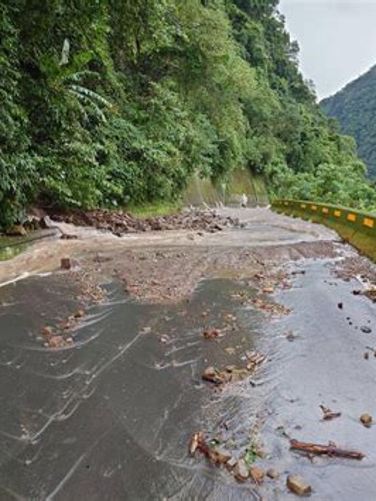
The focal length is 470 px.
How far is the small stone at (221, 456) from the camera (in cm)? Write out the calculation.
Opposite edges: (212, 456), (232, 456)
True size ≈ 11.2 cm
Size in pixels = 232 - 212 = 20 px
Depth = focal length × true size / size in pixels = 470 × 11.2 / 20 = 263.2 cm
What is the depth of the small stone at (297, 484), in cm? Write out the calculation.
Opposite edges: (286, 478), (311, 492)
True size ≈ 14.8 cm
Size in pixels = √((311 - 286)² + (492 - 478)²) = 29 px
Depth = focal length × true size / size in pixels = 470 × 14.8 / 29 = 239.9 cm
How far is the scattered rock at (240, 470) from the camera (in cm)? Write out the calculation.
Opposite edges: (241, 459), (241, 481)
True size ≈ 12.1 cm
Size in pixels = 481 - 459 = 22 px
Depth = focal length × true size / size in pixels = 470 × 12.1 / 22 = 258.5 cm
